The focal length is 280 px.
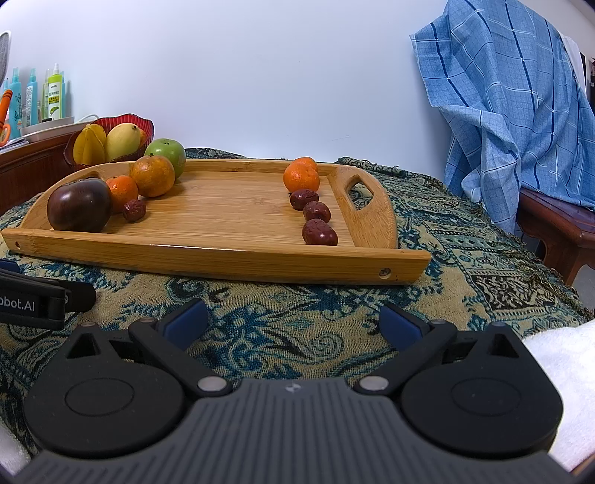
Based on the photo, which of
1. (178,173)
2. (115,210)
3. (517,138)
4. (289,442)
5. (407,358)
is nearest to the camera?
(289,442)

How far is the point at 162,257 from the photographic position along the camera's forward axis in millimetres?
169

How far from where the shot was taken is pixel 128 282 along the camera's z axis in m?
0.17

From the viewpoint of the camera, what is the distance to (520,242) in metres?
0.30

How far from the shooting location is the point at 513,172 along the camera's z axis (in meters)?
0.42

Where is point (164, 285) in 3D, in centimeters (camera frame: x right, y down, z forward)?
(-8.7, 3.2, 17.0)

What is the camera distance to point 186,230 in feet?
0.73

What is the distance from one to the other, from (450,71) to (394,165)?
32.2 cm

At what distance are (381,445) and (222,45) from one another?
79.5 cm

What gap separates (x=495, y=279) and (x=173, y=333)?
0.809ft

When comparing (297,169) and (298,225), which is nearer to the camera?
(298,225)

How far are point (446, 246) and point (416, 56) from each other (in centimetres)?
56.7

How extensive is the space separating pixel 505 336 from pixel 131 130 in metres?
0.60

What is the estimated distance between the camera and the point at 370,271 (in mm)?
173

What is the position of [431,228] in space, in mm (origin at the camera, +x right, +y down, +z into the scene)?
(149, -10, 278)

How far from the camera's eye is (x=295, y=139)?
69.5 centimetres

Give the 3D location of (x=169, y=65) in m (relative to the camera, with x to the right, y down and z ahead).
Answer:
(-0.345, -0.474, 0.601)

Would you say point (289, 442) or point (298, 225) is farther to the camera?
point (298, 225)

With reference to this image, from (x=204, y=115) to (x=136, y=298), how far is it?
64.4cm

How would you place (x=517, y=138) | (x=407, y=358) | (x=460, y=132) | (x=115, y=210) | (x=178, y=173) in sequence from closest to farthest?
1. (x=407, y=358)
2. (x=115, y=210)
3. (x=178, y=173)
4. (x=517, y=138)
5. (x=460, y=132)

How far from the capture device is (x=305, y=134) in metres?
0.69

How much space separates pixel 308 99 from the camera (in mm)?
648

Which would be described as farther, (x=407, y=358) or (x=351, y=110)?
(x=351, y=110)
